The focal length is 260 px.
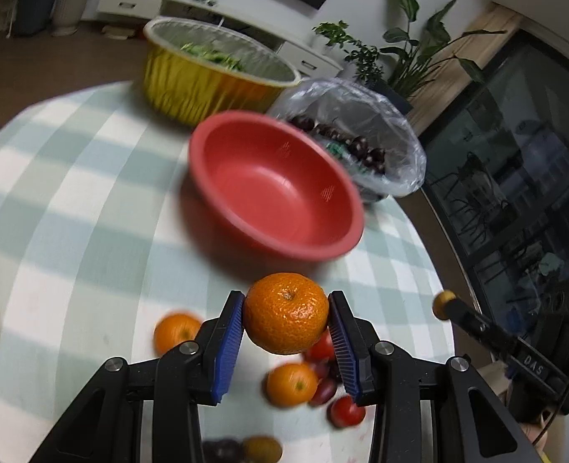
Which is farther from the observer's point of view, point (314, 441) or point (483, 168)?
point (483, 168)

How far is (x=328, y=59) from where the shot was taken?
1.75 m

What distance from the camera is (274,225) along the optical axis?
0.930ft

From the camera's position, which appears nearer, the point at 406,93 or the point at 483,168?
the point at 406,93

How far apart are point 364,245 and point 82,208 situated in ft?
1.12

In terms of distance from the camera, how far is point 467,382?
53 millimetres

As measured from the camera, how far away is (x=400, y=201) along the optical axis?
6.312 ft

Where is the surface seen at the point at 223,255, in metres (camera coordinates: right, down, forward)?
(-0.055, 0.022, 0.229)

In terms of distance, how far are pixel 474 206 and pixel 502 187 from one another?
1.346ft

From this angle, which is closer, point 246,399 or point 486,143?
point 246,399

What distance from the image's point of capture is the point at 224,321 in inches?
3.79

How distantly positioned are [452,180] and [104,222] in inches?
122.34

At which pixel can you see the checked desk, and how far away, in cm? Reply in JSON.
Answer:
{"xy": [64, 216], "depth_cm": 15.9}

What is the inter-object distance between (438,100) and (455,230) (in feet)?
4.50

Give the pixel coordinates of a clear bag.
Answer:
(399, 132)

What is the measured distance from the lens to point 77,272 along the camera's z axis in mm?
146

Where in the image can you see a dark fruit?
(223, 455)

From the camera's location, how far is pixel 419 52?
1718 mm

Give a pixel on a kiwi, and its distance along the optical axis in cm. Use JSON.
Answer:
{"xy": [261, 451], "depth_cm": 12.4}

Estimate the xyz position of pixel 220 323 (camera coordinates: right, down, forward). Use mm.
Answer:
(-25, 36, 94)

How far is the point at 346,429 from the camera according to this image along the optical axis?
18.0cm
